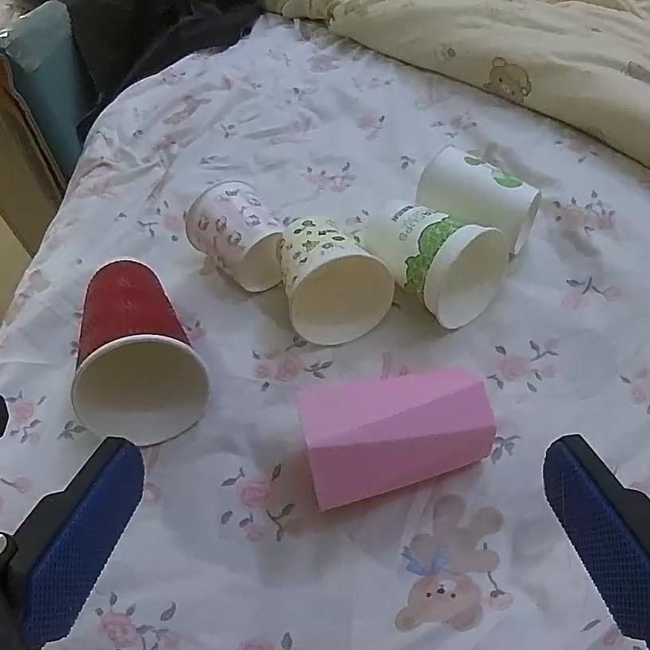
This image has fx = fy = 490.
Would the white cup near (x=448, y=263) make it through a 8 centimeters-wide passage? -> Yep
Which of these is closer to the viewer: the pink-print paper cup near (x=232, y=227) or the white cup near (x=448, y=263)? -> white cup
